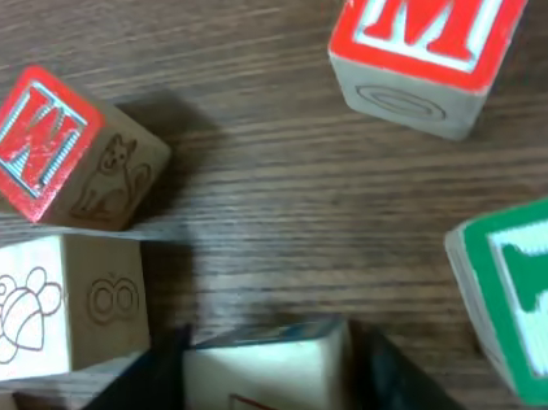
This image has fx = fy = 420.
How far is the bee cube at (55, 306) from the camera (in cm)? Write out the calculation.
Actual span ≈ 3.0 cm
Opposite edges: (48, 235), (62, 374)
Span in pixels = √((62 - 48)² + (374 - 235)²) = 140 px
Depth = focal length · actual span / span in pixels = 420 · 3.0 / 140 = 9.0 cm
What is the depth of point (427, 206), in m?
0.100
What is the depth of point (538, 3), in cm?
10.0
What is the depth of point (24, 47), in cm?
15.0
